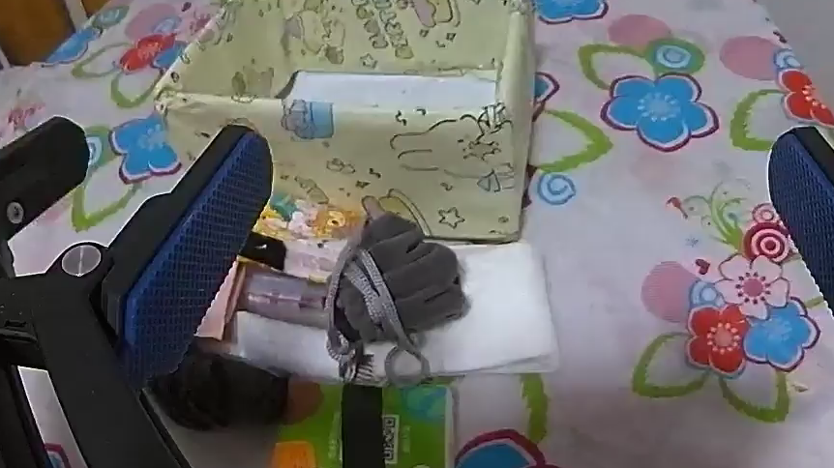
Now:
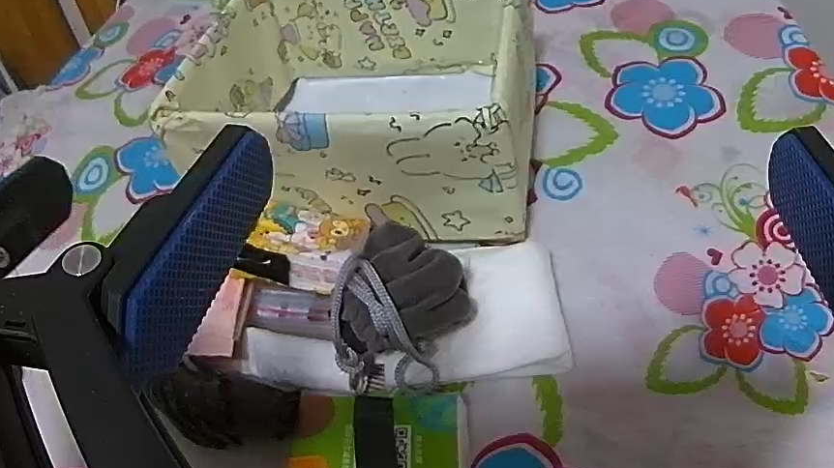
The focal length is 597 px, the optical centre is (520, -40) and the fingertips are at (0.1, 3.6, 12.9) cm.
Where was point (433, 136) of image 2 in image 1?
[437, 132]
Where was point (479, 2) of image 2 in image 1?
[484, 7]
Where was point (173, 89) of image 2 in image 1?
[178, 71]
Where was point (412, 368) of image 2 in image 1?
[402, 359]
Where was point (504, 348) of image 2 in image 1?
[494, 345]
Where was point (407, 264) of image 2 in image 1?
[405, 255]
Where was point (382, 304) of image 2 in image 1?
[378, 293]
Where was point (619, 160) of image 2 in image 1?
[613, 169]
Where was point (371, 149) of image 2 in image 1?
[374, 141]
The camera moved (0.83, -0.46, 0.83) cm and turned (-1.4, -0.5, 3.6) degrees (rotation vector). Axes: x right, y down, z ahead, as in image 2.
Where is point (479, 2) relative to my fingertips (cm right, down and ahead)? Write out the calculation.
Match in image 1: (484, 7)
Lens distortion: small
Without the rotation = (484, 7) rotated by (1.4, 0.5, -3.6) degrees = (492, -6)
Parallax in x = 492 - 479 = 13 px
Pixels from centre = 492 - 520 = -28 px
Depth = (focal length * move right - pixels from centre * move ahead) / parallax = (597 * 0.83 - (-28) * 0.83) / 13 = (495.51 - (-23.24)) / 13 = 518.75 / 13 = 39.9 cm
Right of the camera = (x - centre x) * depth / focal length = (479 - 520) * 39.9 / 597 = -2.7 cm
Down from the camera = (y - centre y) * depth / focal length = (2 - (-40)) * 39.9 / 597 = 2.8 cm
From the fingertips = (right, down, depth) - fingertips = (-2.7, 2.8, 39.9) - (0.1, 3.6, 12.9) = (-2.8, -0.8, 27.0) cm
Is that point where the fingertips would close? no
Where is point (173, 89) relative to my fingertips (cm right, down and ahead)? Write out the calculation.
Match in image 1: (178, 71)
Lens distortion: too large to triangulate
Depth ≈ 28.8 cm
Right of the camera ≈ -19.5 cm
Down from the camera ≈ 7.2 cm
From the fingertips = (right, down, depth) - fingertips = (-19.5, 7.2, 28.8) - (0.1, 3.6, 12.9) = (-19.6, 3.6, 15.9) cm
Is that point where the fingertips would close? no
